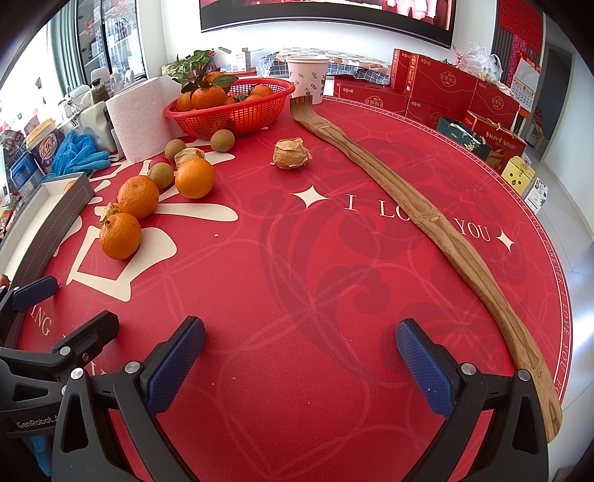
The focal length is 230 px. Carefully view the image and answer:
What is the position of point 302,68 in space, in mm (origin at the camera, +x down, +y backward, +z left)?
(-280, -261, -4)

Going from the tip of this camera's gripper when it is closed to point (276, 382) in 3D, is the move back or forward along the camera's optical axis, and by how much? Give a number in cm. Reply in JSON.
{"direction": "back", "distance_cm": 3.3}

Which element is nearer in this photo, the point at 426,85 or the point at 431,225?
the point at 431,225

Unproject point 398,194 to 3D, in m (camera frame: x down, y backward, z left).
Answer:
(-0.047, -0.166, -0.078)

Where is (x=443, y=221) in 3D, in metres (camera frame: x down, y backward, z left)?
(-0.024, -0.149, -0.109)

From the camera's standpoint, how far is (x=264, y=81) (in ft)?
0.893

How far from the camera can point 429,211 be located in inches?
6.10

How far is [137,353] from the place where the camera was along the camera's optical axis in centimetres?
9.8

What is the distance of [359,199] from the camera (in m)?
0.172

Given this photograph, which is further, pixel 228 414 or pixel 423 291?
pixel 423 291

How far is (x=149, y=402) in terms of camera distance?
5.1cm

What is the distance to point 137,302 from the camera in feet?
0.386

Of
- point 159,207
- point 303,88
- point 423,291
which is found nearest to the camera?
point 423,291

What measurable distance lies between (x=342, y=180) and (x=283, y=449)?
194mm

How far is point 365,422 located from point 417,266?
0.328 ft

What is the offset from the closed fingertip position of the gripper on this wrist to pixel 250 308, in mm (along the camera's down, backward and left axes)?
(-7, 10, 27)

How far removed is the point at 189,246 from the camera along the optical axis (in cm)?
14.4

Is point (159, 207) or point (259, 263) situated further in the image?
point (159, 207)

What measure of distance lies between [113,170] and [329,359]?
0.342 m

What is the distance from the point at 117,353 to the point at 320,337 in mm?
123

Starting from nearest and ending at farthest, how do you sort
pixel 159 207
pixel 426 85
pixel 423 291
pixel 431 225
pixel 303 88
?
pixel 423 291 → pixel 431 225 → pixel 159 207 → pixel 303 88 → pixel 426 85

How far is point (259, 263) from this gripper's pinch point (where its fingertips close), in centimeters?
4.0

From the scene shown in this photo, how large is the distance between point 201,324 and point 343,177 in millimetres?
160

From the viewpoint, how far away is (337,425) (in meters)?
0.083

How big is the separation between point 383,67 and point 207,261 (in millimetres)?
1598

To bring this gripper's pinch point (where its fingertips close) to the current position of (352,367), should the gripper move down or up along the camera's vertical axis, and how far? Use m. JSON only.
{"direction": "down", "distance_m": 0.019}

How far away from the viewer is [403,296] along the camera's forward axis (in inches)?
4.84
